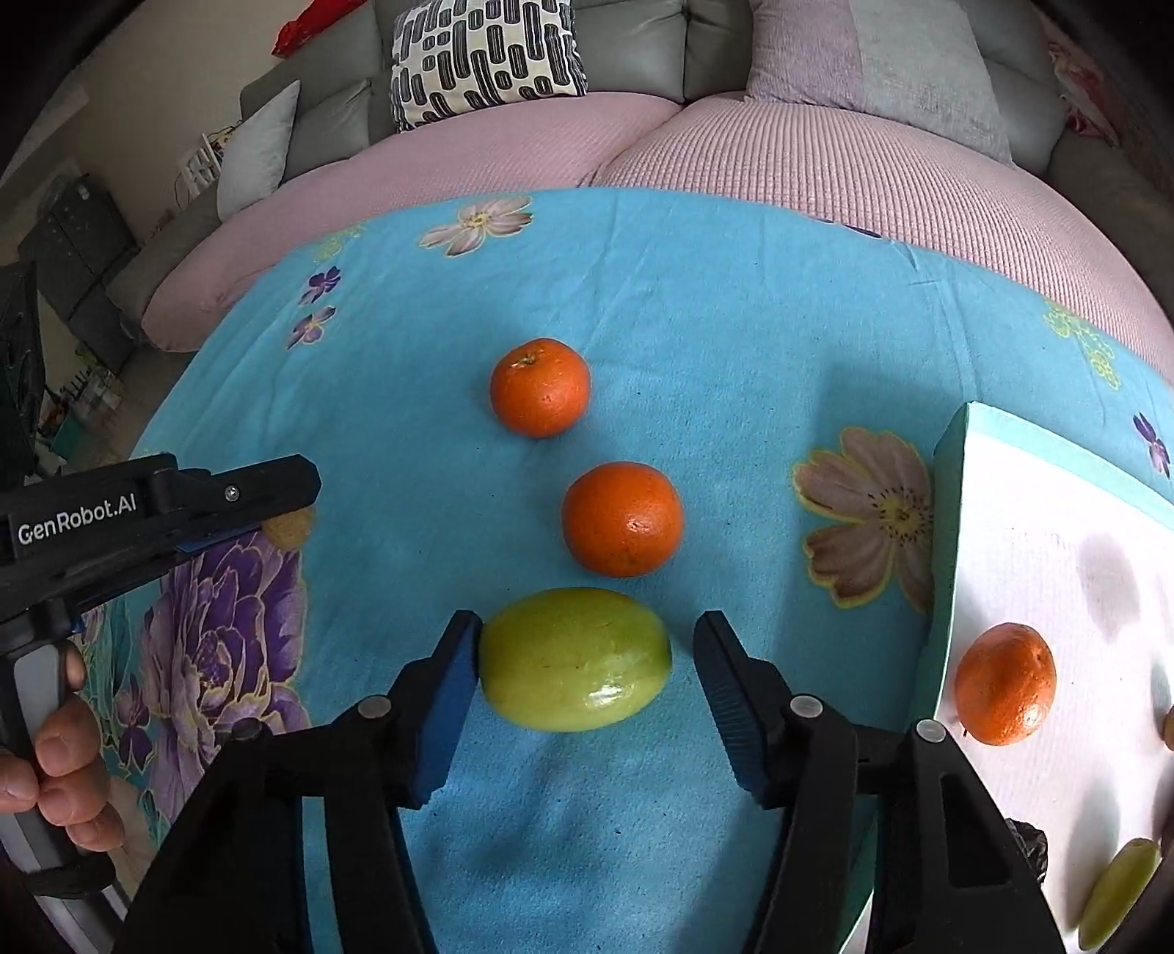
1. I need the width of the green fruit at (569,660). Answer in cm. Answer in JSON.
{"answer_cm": 5}
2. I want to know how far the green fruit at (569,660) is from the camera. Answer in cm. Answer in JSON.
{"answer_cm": 10}
